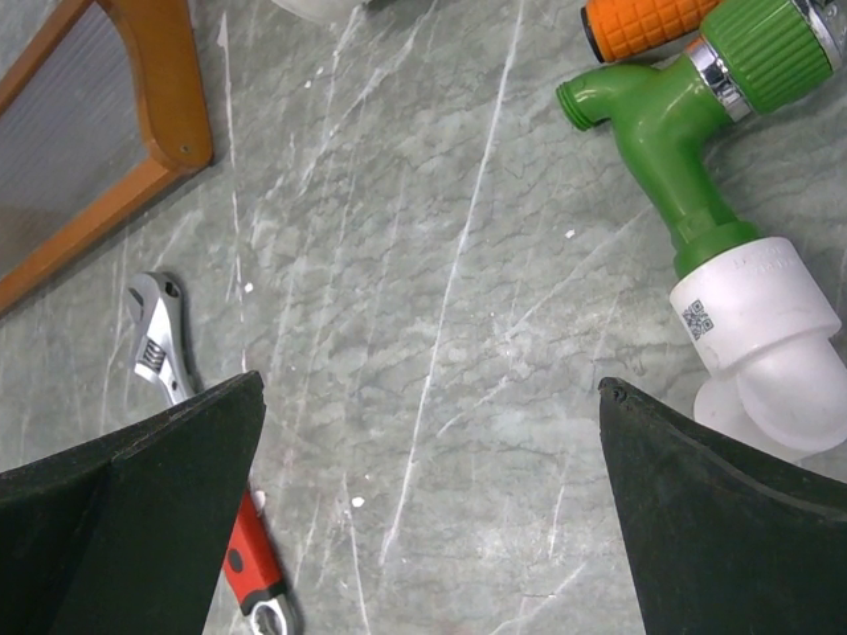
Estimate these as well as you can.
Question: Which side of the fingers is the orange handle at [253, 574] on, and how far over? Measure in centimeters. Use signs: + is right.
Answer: -10.4

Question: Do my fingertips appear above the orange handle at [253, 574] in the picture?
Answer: yes

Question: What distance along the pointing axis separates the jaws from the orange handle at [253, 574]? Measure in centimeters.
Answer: 1.3

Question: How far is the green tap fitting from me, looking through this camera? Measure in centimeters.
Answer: 16.5

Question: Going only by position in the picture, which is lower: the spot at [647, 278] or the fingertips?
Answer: the fingertips

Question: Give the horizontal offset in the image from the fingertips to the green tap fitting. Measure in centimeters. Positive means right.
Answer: 9.7

